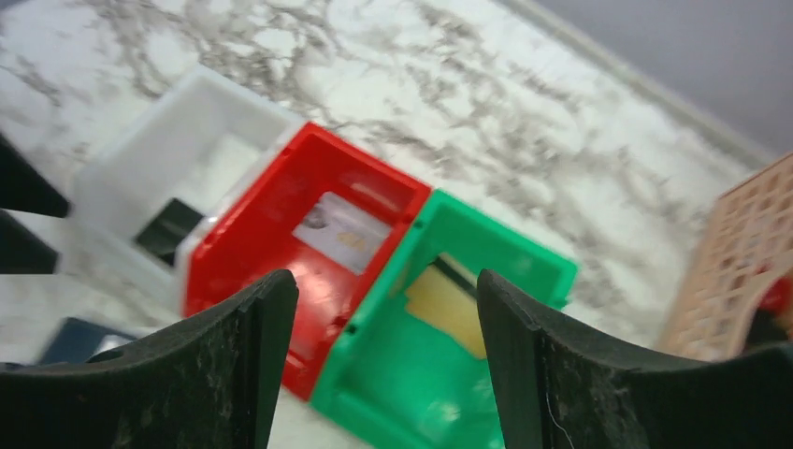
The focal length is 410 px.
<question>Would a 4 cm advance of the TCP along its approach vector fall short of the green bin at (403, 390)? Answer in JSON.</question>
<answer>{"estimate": false}</answer>
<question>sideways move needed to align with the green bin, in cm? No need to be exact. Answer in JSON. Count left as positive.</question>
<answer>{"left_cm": -1}</answer>
